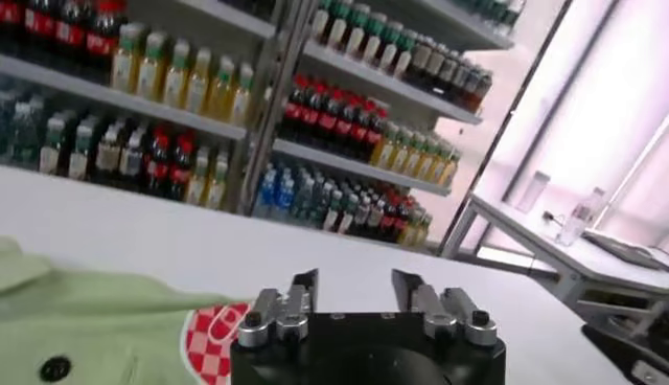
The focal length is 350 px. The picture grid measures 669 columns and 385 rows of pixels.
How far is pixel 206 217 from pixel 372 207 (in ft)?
3.736

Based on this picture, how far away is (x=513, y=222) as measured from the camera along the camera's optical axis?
50.02 inches

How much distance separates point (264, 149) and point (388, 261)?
0.768m

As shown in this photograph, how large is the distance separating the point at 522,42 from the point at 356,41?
0.920 meters

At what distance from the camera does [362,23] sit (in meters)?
1.259

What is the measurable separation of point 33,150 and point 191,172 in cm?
45.7

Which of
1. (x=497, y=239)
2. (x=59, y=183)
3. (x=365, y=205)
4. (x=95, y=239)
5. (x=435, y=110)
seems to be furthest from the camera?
(x=497, y=239)

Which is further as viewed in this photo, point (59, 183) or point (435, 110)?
point (435, 110)

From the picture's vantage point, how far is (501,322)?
1.614 ft

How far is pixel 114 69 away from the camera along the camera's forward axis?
1046 millimetres

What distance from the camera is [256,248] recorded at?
1.378 ft

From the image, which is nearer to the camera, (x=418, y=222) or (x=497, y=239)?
(x=418, y=222)

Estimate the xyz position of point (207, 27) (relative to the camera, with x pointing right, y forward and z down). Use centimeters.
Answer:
(-49.7, 133.9, -66.5)

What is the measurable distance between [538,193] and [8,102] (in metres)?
1.930

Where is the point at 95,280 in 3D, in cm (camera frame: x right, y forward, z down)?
(-19.0, 27.1, 6.6)

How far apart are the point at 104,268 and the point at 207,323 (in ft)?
0.344

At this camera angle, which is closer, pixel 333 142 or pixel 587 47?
pixel 333 142

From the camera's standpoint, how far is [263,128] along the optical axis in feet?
3.740

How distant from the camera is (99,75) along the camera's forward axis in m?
1.053

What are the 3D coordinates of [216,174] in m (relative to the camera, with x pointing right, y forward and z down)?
(-0.429, 1.256, -0.087)

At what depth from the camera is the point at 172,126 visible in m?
1.320

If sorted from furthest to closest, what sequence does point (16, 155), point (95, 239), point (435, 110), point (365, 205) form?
point (435, 110), point (365, 205), point (16, 155), point (95, 239)

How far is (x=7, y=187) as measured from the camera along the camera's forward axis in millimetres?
338
